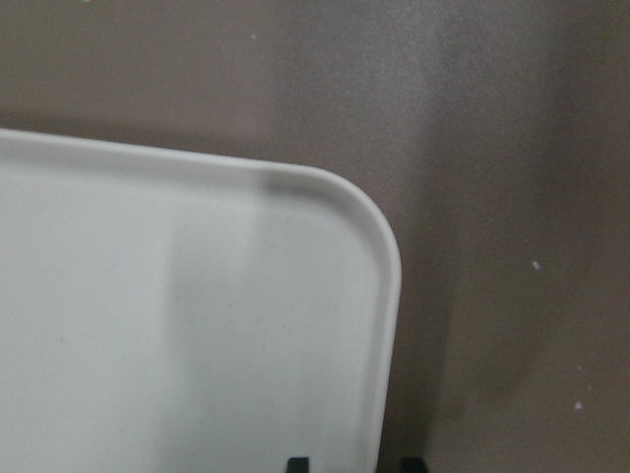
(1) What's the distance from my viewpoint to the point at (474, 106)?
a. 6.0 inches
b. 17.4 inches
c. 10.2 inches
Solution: a.
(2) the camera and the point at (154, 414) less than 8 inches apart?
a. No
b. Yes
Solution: b.
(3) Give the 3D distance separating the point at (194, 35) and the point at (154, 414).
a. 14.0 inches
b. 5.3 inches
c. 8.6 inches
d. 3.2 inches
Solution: b.
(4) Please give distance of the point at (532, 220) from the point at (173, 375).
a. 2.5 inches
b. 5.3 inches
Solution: b.
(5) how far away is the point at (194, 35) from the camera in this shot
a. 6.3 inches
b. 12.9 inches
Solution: a.
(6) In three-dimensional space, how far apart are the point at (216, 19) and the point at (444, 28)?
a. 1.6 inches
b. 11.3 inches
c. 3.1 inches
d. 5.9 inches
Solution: c.
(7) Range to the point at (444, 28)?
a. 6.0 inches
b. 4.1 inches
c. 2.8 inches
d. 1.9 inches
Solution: a.
